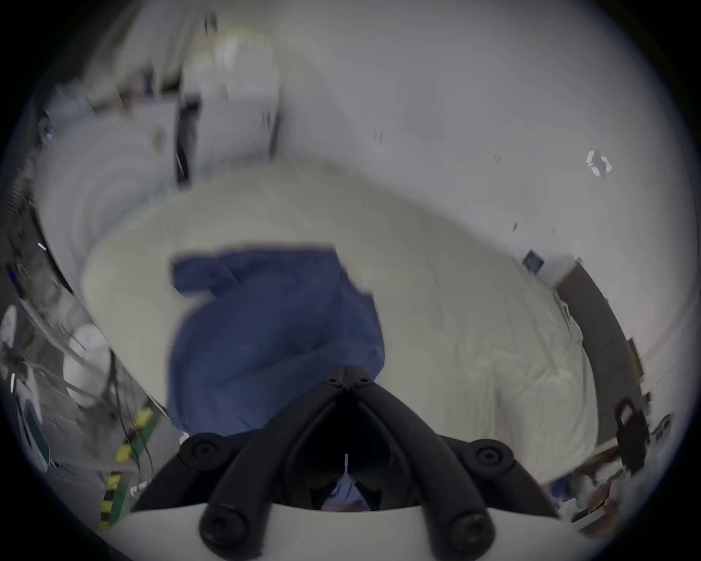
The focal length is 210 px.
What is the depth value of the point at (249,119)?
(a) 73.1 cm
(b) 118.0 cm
(a) 73.1 cm

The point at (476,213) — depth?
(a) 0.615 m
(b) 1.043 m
(b) 1.043 m

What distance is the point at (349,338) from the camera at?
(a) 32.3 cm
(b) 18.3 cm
(a) 32.3 cm

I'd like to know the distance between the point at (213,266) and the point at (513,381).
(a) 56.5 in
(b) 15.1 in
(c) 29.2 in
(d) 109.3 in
(c) 29.2 in

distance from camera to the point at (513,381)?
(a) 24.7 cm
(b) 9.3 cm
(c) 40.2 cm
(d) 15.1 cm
(c) 40.2 cm

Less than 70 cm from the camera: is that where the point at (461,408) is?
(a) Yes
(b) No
(a) Yes

